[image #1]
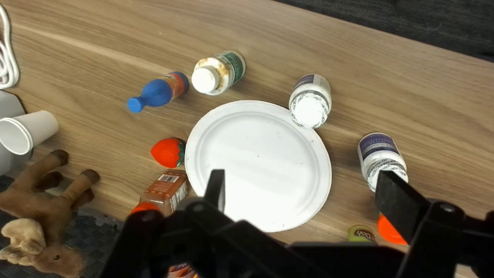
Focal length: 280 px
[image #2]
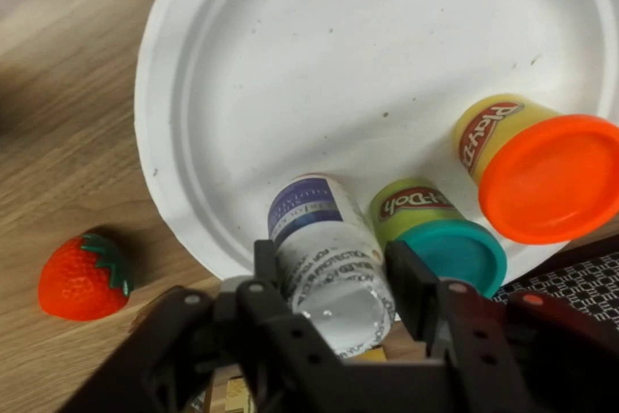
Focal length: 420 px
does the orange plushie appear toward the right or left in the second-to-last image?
left
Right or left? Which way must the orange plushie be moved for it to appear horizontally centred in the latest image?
right
